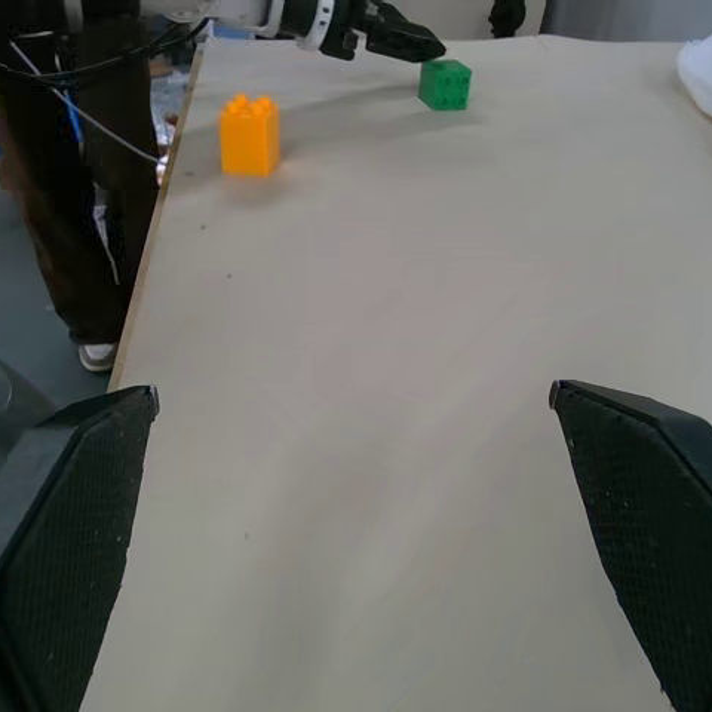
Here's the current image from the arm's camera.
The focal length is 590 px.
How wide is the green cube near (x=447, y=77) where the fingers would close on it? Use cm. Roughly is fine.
4
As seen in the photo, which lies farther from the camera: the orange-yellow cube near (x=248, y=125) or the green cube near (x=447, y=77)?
green cube
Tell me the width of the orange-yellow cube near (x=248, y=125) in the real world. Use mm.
38
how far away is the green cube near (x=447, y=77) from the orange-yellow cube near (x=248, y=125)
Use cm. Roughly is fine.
20
